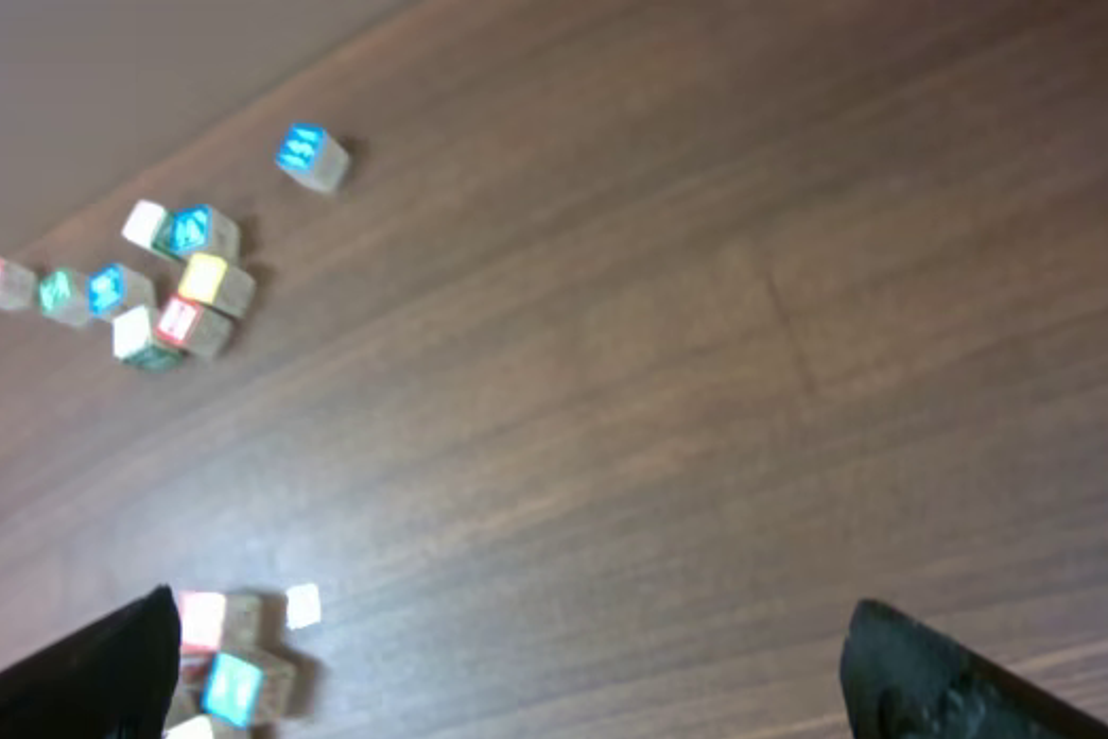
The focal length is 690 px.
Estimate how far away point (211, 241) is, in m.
0.463
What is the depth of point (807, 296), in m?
0.331
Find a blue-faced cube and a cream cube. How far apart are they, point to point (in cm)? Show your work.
Blue-faced cube: at (313, 158), depth ≈ 44.6 cm
Cream cube: at (213, 285), depth ≈ 44.3 cm
Gap across the image ≈ 10.5 cm
Depth gap = 44.6 − 44.3 = 0.3 cm
Distance = √(gap across the image² + depth gap²) = √(10.5² + 0.3²) = 10.5 cm
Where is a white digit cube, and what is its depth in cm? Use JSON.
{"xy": [5, 279], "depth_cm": 54.3}
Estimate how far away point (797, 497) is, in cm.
30.7
